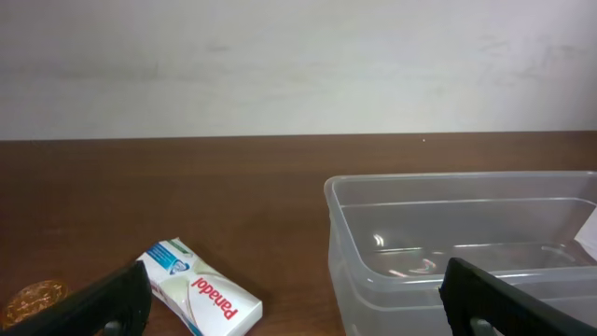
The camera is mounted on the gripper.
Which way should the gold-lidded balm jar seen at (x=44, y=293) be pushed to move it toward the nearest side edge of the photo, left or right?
left
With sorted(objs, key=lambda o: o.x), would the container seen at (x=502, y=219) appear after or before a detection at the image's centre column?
after
